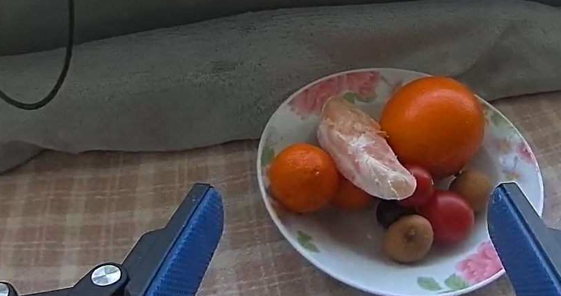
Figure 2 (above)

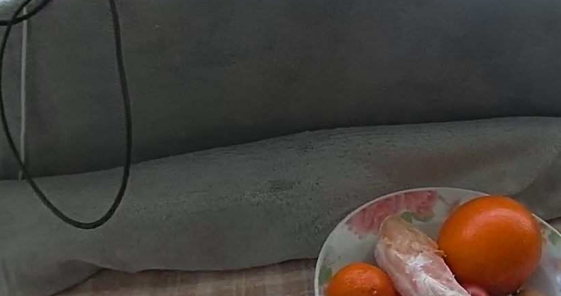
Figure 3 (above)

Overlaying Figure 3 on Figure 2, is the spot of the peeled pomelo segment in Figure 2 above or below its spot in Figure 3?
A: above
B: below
A: above
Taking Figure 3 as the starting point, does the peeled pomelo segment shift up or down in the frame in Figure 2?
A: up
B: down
A: up
